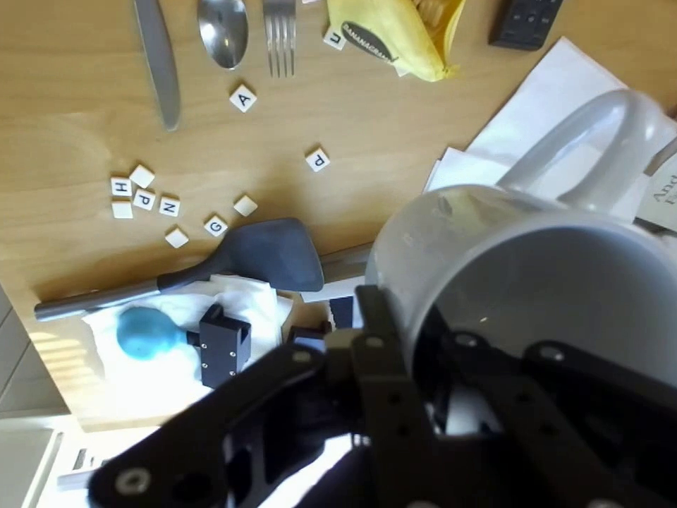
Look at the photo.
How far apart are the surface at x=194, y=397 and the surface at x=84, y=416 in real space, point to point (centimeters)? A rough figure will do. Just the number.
16
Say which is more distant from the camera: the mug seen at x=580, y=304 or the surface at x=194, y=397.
surface at x=194, y=397
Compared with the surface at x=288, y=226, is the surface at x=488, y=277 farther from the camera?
No
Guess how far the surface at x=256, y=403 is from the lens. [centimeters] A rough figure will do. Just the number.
10
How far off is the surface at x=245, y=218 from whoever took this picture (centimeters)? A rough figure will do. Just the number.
55
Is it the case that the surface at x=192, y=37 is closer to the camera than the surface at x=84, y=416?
Yes
